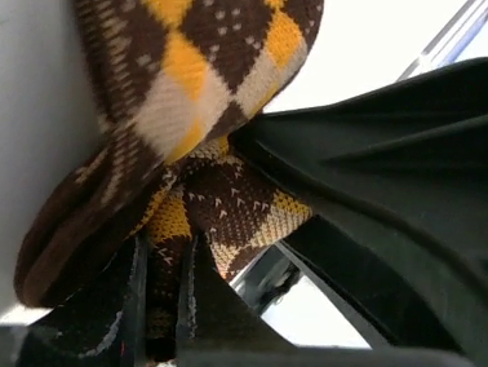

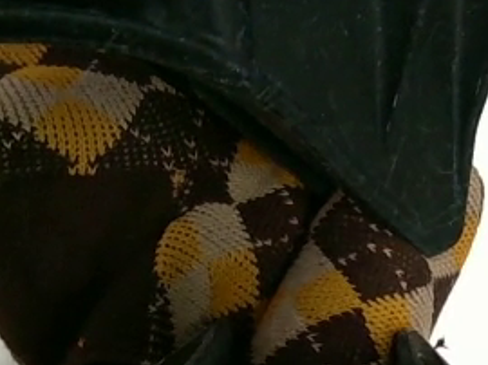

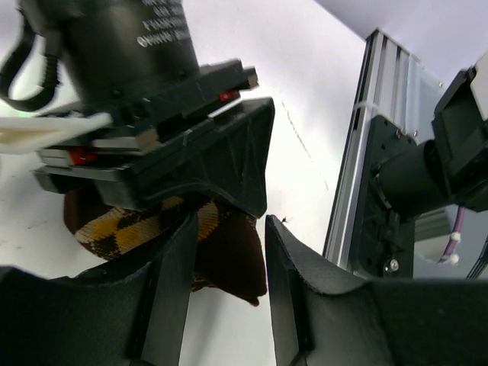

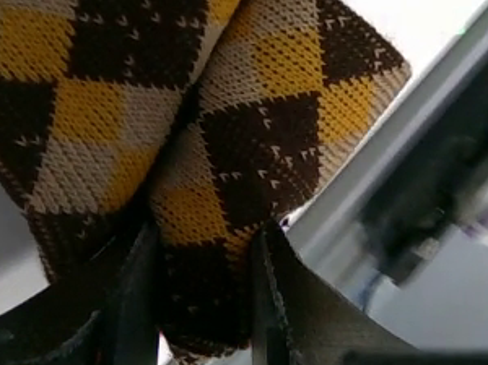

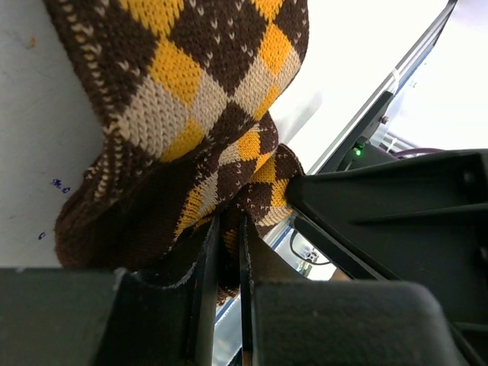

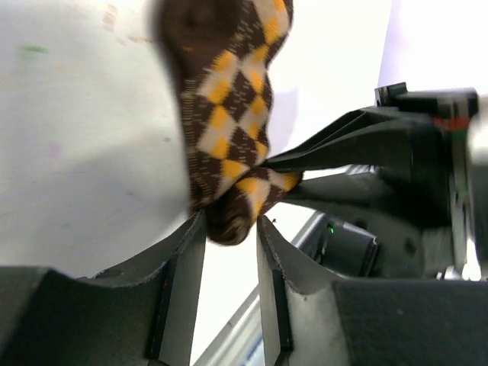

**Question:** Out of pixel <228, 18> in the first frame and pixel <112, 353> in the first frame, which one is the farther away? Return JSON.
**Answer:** {"result": "pixel <228, 18> in the first frame"}

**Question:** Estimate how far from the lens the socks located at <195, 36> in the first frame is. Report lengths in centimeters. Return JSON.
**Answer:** {"result_cm": 10.3}

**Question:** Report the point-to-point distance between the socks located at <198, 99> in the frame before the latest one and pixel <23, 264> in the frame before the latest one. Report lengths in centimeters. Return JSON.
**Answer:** {"result_cm": 6.7}

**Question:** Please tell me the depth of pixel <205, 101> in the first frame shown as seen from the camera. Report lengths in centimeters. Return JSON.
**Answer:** {"result_cm": 11.0}

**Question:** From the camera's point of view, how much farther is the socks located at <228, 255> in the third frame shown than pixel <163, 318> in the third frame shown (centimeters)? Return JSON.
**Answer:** {"result_cm": 7.9}

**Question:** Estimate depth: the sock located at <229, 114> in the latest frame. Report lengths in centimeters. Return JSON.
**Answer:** {"result_cm": 16.5}

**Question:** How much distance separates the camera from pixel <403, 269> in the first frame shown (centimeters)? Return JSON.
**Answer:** {"result_cm": 11.4}

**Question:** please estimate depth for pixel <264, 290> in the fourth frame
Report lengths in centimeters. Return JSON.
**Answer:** {"result_cm": 9.4}

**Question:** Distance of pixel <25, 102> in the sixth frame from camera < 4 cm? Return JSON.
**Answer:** {"result": false}

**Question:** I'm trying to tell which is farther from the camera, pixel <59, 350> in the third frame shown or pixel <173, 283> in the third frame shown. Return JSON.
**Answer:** {"result": "pixel <173, 283> in the third frame shown"}

